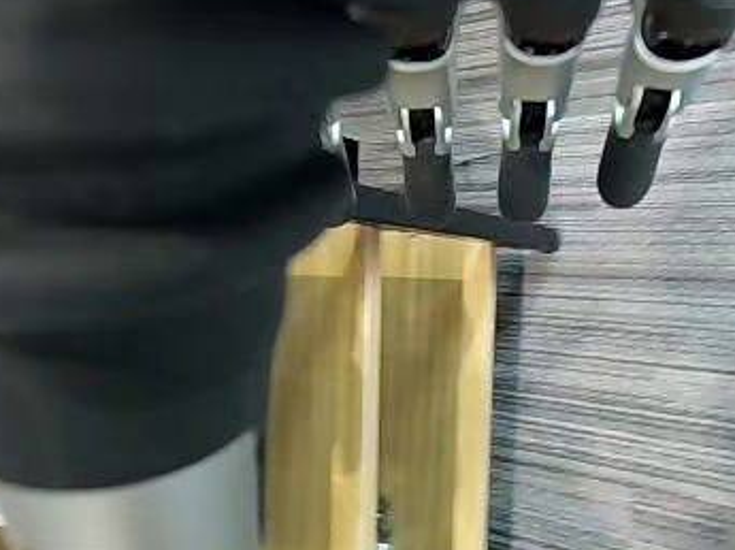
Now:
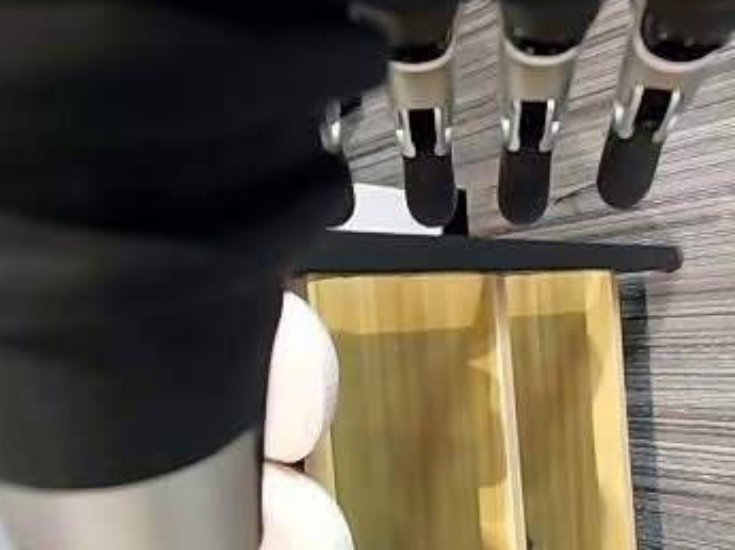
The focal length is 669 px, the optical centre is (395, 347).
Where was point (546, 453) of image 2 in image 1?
[413, 417]
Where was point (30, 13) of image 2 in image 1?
on the gripper
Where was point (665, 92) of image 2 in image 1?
on the gripper
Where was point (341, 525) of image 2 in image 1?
hidden
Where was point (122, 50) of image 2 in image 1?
on the gripper
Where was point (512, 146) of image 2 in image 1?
on the gripper
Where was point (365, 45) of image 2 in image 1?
on the gripper
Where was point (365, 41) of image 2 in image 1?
on the gripper
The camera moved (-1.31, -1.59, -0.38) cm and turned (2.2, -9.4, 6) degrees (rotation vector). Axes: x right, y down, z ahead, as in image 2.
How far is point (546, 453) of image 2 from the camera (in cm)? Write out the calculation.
Same point in image 1: (413, 417)
Lens distortion: small
With the camera's turn undone = (413, 417) rotated by (-2.2, 9.4, -6) degrees = (533, 437)
Disparity in y = 437 − 453 = -16 px
Pixels from centre = 437 − 347 = 90 px
Depth = (focal length × move down − pixels from centre × move ahead) / disparity = (669 × (-1.59) − 90 × (-0.38)) / (-16) = (-1063.71 − (-34.2)) / (-16) = -1029.51 / (-16) = 64.3 cm
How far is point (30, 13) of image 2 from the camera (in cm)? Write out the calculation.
Same point in image 1: it moves with the camera, so can't triangulate
Depth ≈ 3.8 cm
